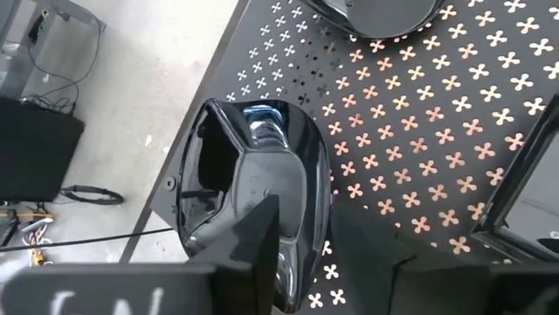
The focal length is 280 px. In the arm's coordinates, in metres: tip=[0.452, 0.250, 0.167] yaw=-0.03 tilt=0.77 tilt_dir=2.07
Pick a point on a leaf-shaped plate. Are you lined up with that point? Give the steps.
Leaf-shaped plate: pixel (253, 188)
Going straight down, the gripper lands at: (307, 210)
Offset right in the picture ≈ -0.019 m
Offset up in the picture ≈ 0.009 m
Picture right, in the arm's axes = (cos(yaw), sin(yaw)) = (cos(-0.03), sin(-0.03)) = (1.000, -0.030)
Picture up, in the arm's axes = (-sin(yaw), cos(yaw)) = (0.030, 1.000)
Move = offset right * picture right + offset up * picture up = -0.019 * (1.000, -0.030) + 0.009 * (0.030, 1.000) = (-0.019, 0.010) m
Goal = tip + move = (0.452, 0.250) + (-0.019, 0.010) = (0.433, 0.260) m
Distance to move = sqrt((-0.019)^2 + 0.010^2) = 0.021 m
Lined up (within 0.02 m)? 0.021 >= 0.02, so no
